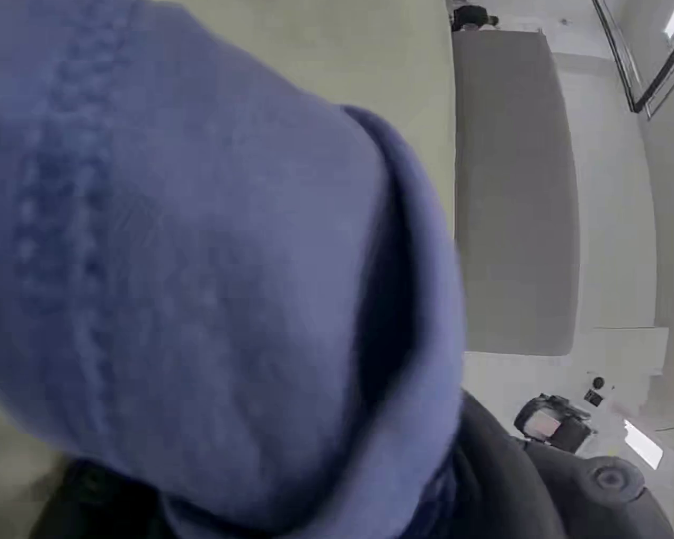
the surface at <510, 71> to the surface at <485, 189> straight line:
60.6 centimetres
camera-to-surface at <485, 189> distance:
101.4 centimetres
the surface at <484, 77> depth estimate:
103.3 centimetres
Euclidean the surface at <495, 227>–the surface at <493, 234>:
2.6 centimetres
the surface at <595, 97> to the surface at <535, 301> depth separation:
398.8 centimetres
